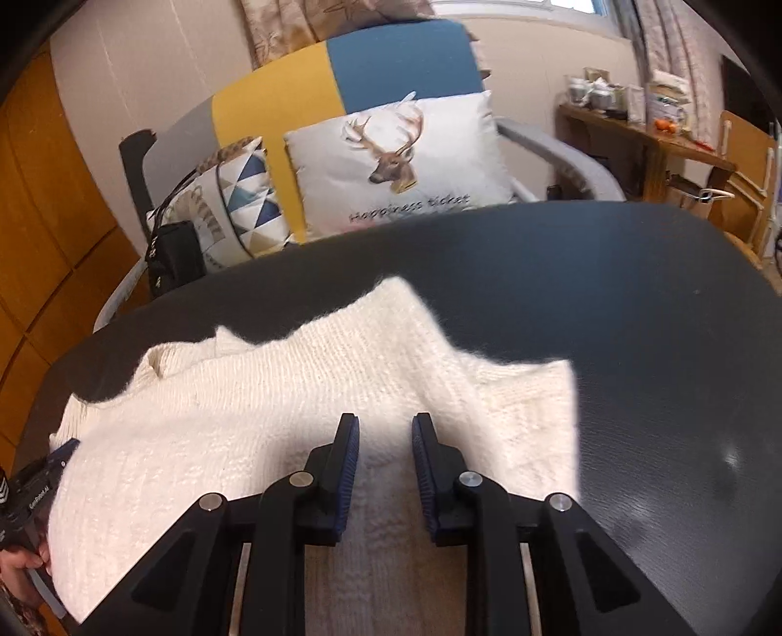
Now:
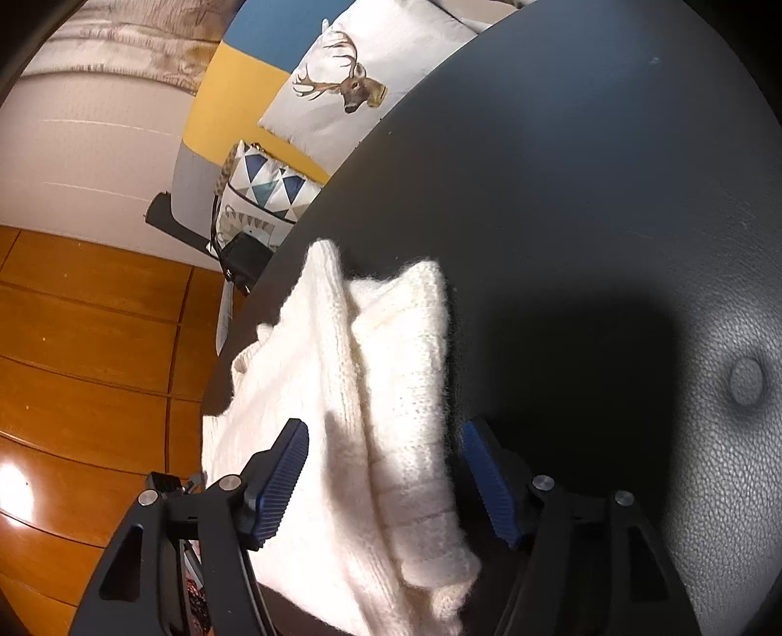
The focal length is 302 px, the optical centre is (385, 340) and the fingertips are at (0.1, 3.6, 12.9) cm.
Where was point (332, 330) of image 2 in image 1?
[450, 385]
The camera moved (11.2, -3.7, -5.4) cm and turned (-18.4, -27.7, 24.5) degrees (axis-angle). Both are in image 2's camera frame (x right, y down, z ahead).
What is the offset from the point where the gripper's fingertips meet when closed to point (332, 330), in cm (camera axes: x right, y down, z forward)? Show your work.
Match in image 1: (450, 385)
Lens distortion: small
Without the rotation = (450, 385) rotated by (18.4, 27.7, -24.5) degrees = (631, 208)
Parallax in x = 631 - 332 = 299 px
Pixels from centre = 631 - 385 = 246 px
Depth = (focal length × move right - pixels from centre × move ahead) / parallax = (302 × 11.2 - 246 × (-5.4)) / 299 = (3382.4 - (-1328.4)) / 299 = 4710.8 / 299 = 15.8 cm
Right of the camera = (x - centre x) × depth / focal length = (332 - 385) × 15.8 / 302 = -2.8 cm
Down from the camera = (y - centre y) × depth / focal length = (330 - 340) × 15.8 / 302 = -0.5 cm
Offset = (right, down, depth) - fingertips = (-2.8, -0.5, 15.8) - (0.1, 3.6, 12.9) = (-2.9, -4.1, 2.9) cm
Between the fingers? no
